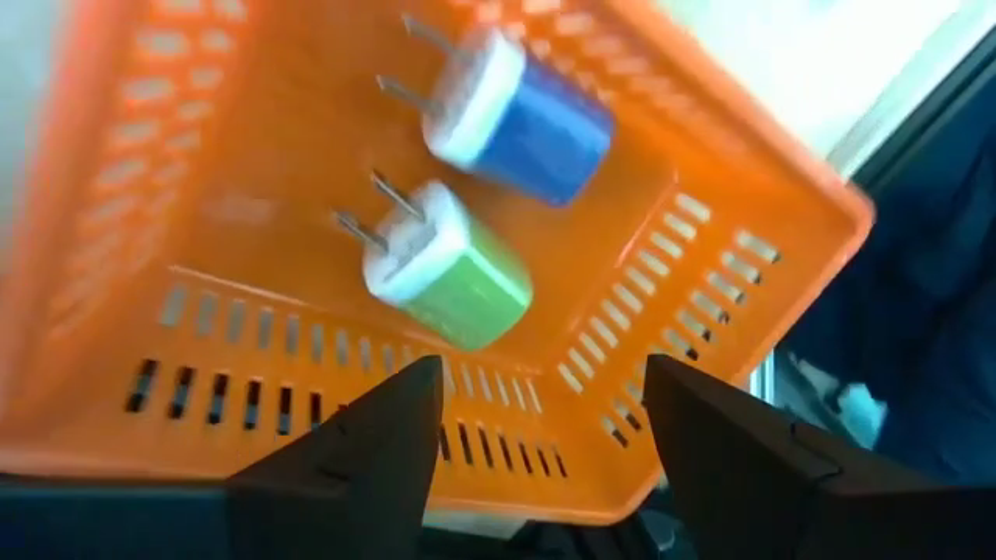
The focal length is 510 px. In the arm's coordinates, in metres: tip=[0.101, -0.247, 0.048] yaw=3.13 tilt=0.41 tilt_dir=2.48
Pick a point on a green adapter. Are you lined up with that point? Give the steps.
Green adapter: at (452, 280)
Going straight down, the gripper lands at: (504, 299)
Gap right in the picture ≈ -0.013 m
Gap up in the picture ≈ 0.008 m
Picture right, in the arm's axes = (cos(yaw), sin(yaw)) = (cos(3.13), sin(3.13)) = (-1.000, 0.012)
Picture up, in the arm's axes = (-sin(yaw), cos(yaw)) = (-0.012, -1.000)
Move = gap right × picture right + gap up × picture up = -0.013 × (-1.000, 0.012) + 0.008 × (-0.012, -1.000) = (0.013, -0.008) m
Goal = tip + move = (0.101, -0.247) + (0.013, -0.008) = (0.114, -0.255) m
Distance to move = √(0.013² + (-0.008)²) = 0.015 m
Lined up (within 0.02 m)? 0.015 < 0.02, so yes
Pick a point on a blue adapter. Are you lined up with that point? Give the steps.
Blue adapter: at (522, 115)
Going straight down, the gripper lands at: (504, 299)
Gap right in the picture ≈ 0.002 m
Gap up in the picture ≈ 0.048 m
Picture right, in the arm's axes = (cos(yaw), sin(yaw)) = (cos(3.13), sin(3.13)) = (-1.000, 0.012)
Picture up, in the arm's axes = (-sin(yaw), cos(yaw)) = (-0.012, -1.000)
Move = gap right × picture right + gap up × picture up = 0.002 × (-1.000, 0.012) + 0.048 × (-0.012, -1.000) = (-0.003, -0.048) m
Goal = tip + move = (0.101, -0.247) + (-0.003, -0.048) = (0.098, -0.295) m
Distance to move = √((-0.003)² + (-0.048)²) = 0.048 m
Lined up (within 0.02 m)? 0.048 ≥ 0.02, so no
